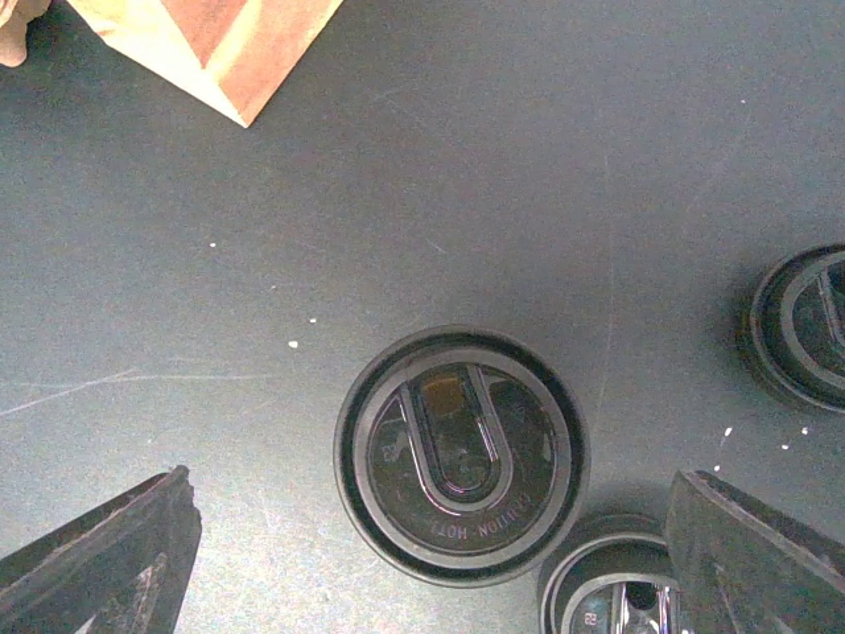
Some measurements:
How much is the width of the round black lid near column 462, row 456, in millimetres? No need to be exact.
86

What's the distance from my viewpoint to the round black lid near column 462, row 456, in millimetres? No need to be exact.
172

